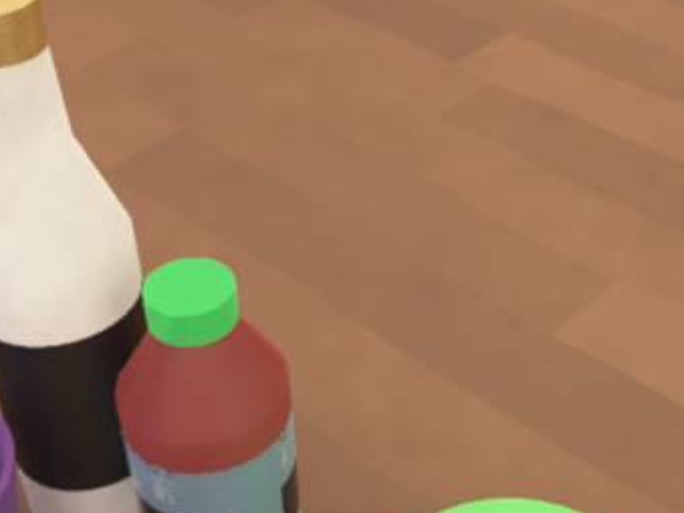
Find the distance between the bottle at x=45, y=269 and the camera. ~397 millimeters
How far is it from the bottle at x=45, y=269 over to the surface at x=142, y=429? ~62 millimeters
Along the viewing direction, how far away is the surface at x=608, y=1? ~864 millimeters
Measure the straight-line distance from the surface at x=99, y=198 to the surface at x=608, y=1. ~563 millimeters
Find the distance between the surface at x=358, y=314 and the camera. ~595 millimeters
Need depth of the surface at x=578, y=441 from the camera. ~521 millimeters
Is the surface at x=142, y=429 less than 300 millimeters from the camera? No
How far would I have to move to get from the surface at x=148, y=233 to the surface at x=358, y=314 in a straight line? ~135 millimeters
